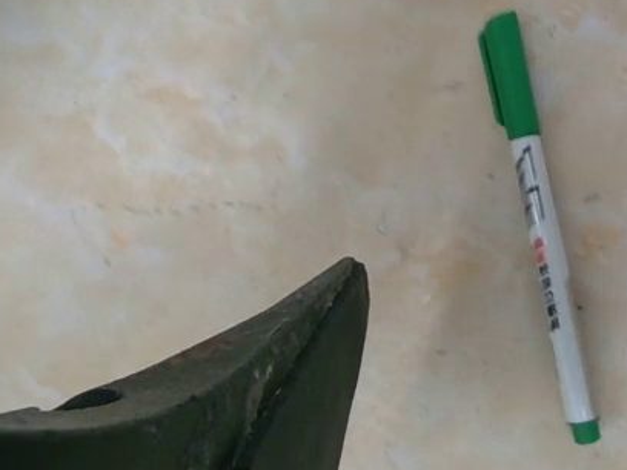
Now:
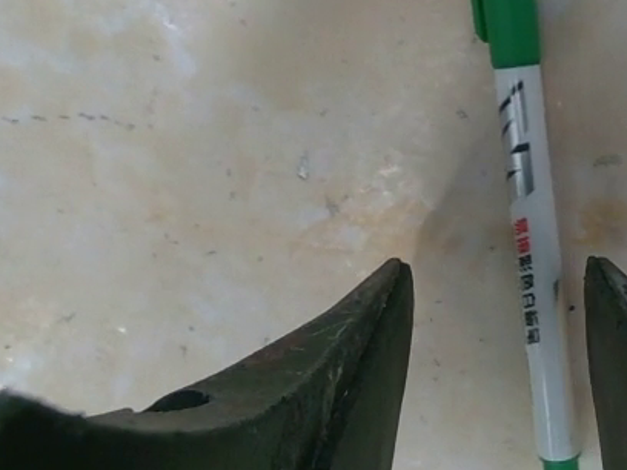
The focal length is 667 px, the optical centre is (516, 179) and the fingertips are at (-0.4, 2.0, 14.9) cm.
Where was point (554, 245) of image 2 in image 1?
[562, 256]
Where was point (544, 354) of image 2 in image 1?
[563, 336]
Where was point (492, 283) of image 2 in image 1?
[521, 294]
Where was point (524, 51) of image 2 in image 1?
[529, 126]
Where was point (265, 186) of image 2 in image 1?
[355, 241]
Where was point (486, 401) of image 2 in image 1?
[524, 389]
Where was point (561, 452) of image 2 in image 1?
[581, 415]
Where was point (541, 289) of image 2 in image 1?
[557, 287]
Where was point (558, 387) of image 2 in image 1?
[574, 360]
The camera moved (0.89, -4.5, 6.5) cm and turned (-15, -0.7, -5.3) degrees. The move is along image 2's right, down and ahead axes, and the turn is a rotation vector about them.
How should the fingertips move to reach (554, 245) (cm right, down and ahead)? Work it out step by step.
Same point in image 1: (562, 256)
Lens distortion: small
Without the rotation = (562, 256) rotated by (15, 0.7, 5.3) degrees = (571, 85)
Parallax in y = 85 − 245 = -160 px
Pixels from centre = 85 − 179 = -94 px
Depth = (focal length × move down − pixels from centre × move ahead) ÷ parallax = (667 × (-4.5) − (-94) × 6.5) ÷ (-160) = (-3001.5 − (-611)) ÷ (-160) = -2390.5 ÷ (-160) = 14.9 cm
Right of the camera = (x − centre x) × depth ÷ focal length = (554 − 516) × 14.9 ÷ 667 = 0.8 cm
Down from the camera = (y − centre y) × depth ÷ focal length = (245 − 179) × 14.9 ÷ 667 = 1.5 cm
From the fingertips = (right, down, depth) − fingertips = (0.8, 1.5, 14.9) − (-0.4, 2.0, 14.9) = (1.2, -0.5, 0.0) cm
Between the fingers? yes
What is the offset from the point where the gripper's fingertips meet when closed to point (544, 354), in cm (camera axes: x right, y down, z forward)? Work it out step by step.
Same point in image 1: (563, 336)
Lens distortion: small
Without the rotation = (563, 336) rotated by (15, 0.7, 5.3) degrees = (564, 163)
Parallax in y = 163 − 354 = -191 px
Pixels from centre = 163 − 179 = -16 px
Depth = (focal length × move down − pixels from centre × move ahead) ÷ parallax = (667 × (-4.5) − (-16) × 6.5) ÷ (-191) = (-3001.5 − (-104)) ÷ (-191) = -2897.5 ÷ (-191) = 15.2 cm
Right of the camera = (x − centre x) × depth ÷ focal length = (544 − 516) × 15.2 ÷ 667 = 0.6 cm
Down from the camera = (y − centre y) × depth ÷ focal length = (354 − 179) × 15.2 ÷ 667 = 4.0 cm
From the fingertips = (right, down, depth) − fingertips = (0.6, 4.0, 15.2) − (-0.4, 2.0, 14.9) = (1.0, 2.0, 0.3) cm
Between the fingers? maybe
